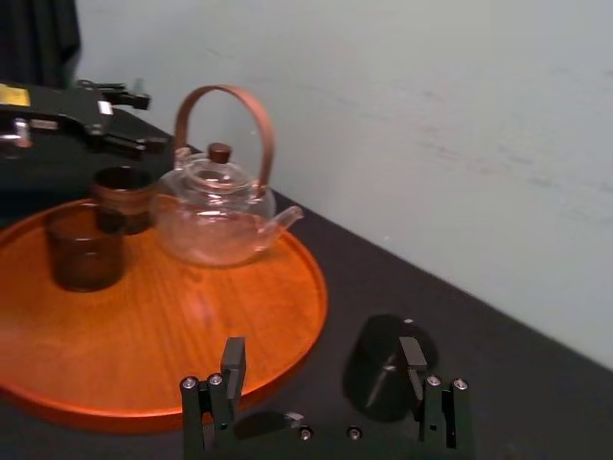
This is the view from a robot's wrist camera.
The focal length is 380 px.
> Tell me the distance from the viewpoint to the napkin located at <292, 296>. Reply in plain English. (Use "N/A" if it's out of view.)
N/A
> Point to the round wooden tray, then give the depth in centimetres. (Use "N/A" if it's out of view.)
<192, 315>, 35.7cm
